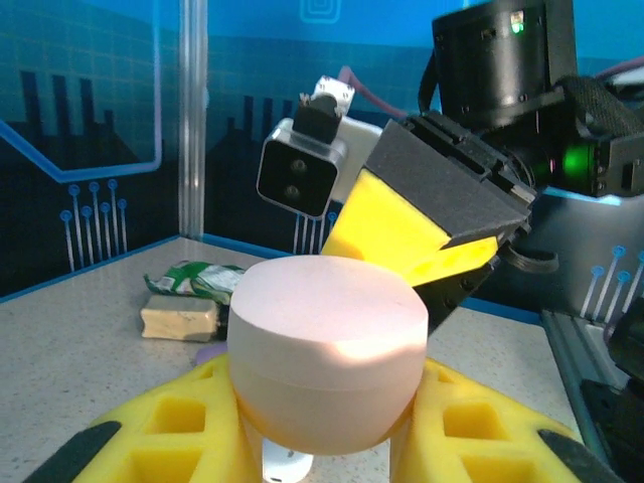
Estimate the distance from the camera to the spot at (247, 36).
[A] 1564 mm [B] 744 mm
Answer: B
So how far away from us is the spot at (525, 32) in this picture?
[A] 193 mm [B] 112 mm [C] 38 mm [D] 65 mm
Answer: A
How far does the spot at (109, 147) lie from the point of view of this shot?
[A] 1022 mm [B] 667 mm
Answer: B
